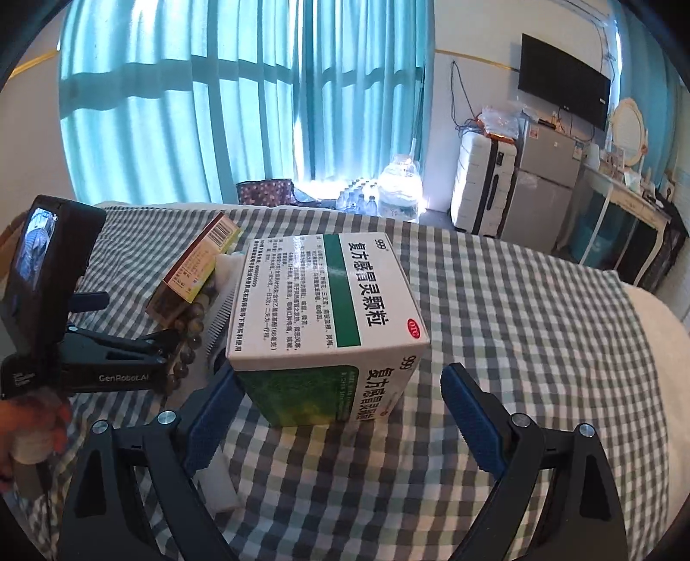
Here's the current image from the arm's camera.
- Measure the surface at <456, 139> to the green-and-white medicine box seen at <327, 301>, straight line.
- 175.4 centimeters
- For the green-and-white medicine box seen at <327, 301> and the surface at <560, 213>, which is farther from the camera?
- the surface at <560, 213>
- What is the depth value of the surface at <328, 165>?
- 184.1 centimeters
- what's the real distance the surface at <219, 255> to the surface at <343, 414>
- 16.1 centimeters
- Depth estimate for the surface at <324, 154>, please.
- 178.4 centimeters
- How far is the surface at <318, 346> away from the surface at <560, 213>?
- 167.7 centimeters
- how far is it the surface at <328, 165> to the surface at <324, 154>
- 9.5 centimeters
- How much distance separates the camera from the surface at <456, 139>?
- 138.7 centimeters
